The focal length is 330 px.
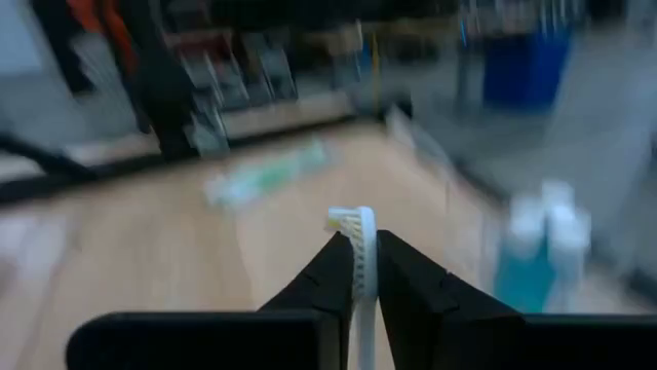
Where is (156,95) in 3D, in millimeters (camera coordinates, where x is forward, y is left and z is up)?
(482, 256, 134)

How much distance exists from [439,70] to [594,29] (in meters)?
3.022

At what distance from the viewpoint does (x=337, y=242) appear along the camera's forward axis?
9.4 cm

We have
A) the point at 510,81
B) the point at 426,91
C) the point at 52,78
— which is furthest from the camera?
the point at 52,78

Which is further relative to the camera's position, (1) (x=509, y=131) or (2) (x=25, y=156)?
(1) (x=509, y=131)

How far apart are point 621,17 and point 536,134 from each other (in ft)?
13.601

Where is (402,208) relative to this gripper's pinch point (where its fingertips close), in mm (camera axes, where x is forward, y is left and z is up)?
(319, -84, -10)

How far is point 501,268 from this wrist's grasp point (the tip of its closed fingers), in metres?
0.203

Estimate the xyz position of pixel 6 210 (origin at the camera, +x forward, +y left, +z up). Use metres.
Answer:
(0.481, 0.479, -0.036)

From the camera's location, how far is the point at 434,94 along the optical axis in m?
3.518

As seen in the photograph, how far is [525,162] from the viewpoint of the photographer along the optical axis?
7.018 ft

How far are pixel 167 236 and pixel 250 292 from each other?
0.156 m

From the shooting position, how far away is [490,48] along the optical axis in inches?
113.28

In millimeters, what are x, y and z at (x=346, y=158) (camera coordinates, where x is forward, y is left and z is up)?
(558, -28, 46)

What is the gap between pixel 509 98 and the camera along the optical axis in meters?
2.863

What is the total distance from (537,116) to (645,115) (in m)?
0.806

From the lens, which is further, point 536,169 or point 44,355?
point 536,169

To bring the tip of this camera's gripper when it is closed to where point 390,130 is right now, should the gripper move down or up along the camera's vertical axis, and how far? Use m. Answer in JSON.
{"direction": "up", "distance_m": 0.123}

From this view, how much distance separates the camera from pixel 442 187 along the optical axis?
462 mm

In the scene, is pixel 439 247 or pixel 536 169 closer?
pixel 439 247

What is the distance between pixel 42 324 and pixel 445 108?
128.54 inches

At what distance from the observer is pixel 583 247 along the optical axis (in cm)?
22.2

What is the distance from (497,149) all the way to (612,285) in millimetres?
2279

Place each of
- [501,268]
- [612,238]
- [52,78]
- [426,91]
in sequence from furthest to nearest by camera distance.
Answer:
[52,78] > [426,91] > [612,238] > [501,268]

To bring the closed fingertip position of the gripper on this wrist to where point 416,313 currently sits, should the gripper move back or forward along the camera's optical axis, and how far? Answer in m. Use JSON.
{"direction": "back", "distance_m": 0.043}

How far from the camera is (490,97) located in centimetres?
304.2

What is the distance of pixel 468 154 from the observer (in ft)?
7.515
